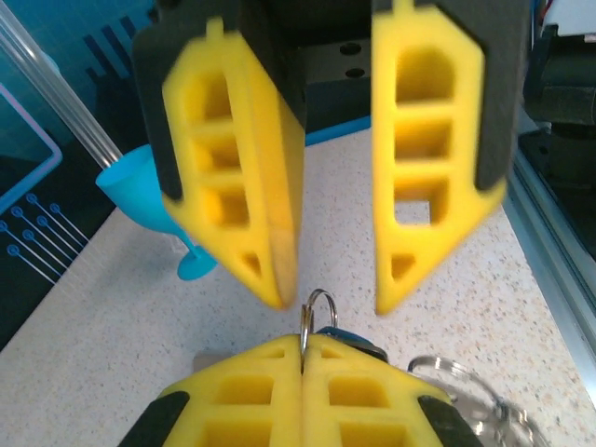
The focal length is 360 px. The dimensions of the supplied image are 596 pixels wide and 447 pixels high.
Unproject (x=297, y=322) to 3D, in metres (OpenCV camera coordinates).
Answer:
(0.000, 0.101, 0.366)

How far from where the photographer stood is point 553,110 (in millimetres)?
294

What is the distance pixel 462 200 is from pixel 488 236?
0.32 metres

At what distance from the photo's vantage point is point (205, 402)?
0.203 ft

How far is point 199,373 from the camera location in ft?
0.23

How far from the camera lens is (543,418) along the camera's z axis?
0.23 m

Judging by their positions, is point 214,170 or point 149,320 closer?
point 214,170

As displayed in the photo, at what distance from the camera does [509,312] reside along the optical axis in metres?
0.29

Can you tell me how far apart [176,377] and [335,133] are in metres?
0.47

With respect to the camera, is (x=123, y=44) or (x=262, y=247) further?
(x=123, y=44)

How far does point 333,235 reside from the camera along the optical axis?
0.44 metres

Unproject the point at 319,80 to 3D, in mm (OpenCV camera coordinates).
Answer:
(8, -50, 126)

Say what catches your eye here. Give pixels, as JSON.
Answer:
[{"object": "small ring", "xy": [317, 308]}]

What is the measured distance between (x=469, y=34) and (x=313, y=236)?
15.68 inches

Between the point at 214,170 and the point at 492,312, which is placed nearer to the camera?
the point at 214,170

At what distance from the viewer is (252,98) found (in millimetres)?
76

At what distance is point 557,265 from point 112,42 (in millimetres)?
740

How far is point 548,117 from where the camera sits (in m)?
0.30
